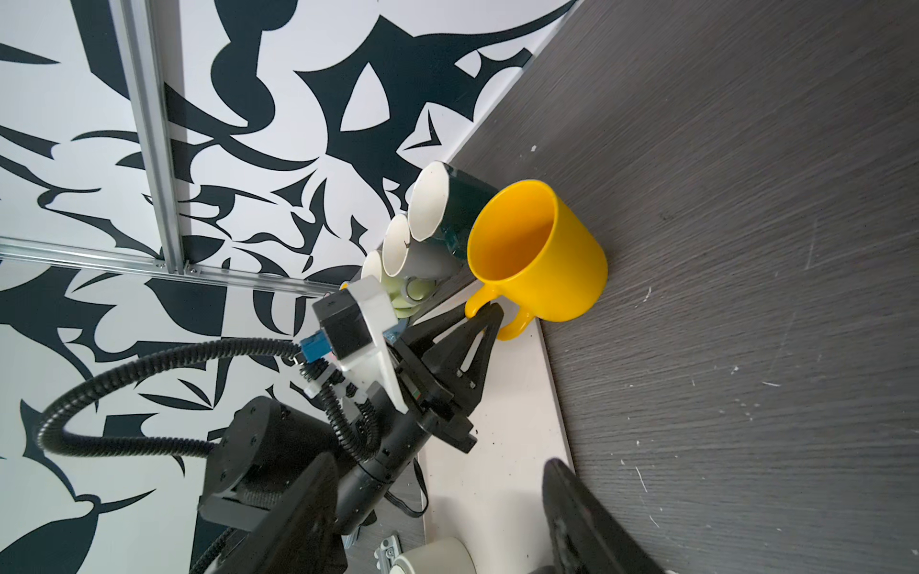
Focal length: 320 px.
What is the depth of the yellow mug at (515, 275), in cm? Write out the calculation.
True size ≈ 10.9 cm
Opposite edges: (468, 317), (579, 220)
Apparent size = √((579 − 468)² + (317 − 220)²) = 147 px
Depth = focal length × true size / apparent size = 320 × 10.9 / 147 = 23.7 cm
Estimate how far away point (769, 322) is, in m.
0.20
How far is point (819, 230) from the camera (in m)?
0.19
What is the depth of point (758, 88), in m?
0.22
